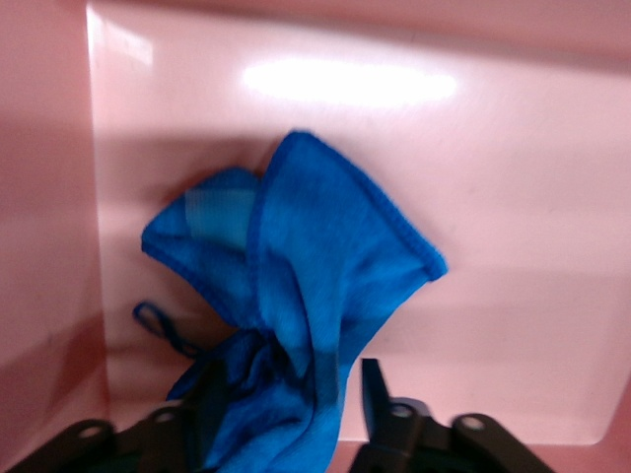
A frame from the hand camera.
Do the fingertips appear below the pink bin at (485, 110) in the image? Yes.
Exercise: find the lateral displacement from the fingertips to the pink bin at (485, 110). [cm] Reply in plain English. 8.7 centimeters right, roughly.
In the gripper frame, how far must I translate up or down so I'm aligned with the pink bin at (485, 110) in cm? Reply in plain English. It's 11.6 centimeters up.
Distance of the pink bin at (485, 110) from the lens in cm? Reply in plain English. I'd estimate 17.1 centimeters.
